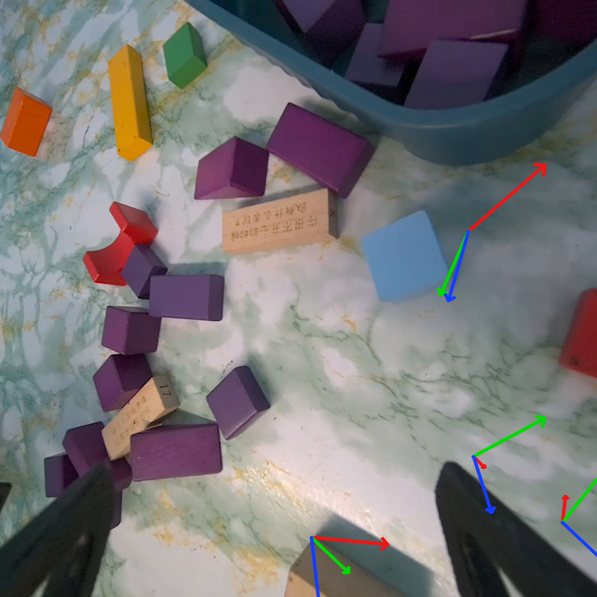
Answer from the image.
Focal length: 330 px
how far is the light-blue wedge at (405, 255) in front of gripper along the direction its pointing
approximately 7.2cm
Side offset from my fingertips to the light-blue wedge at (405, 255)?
right by 5.8cm
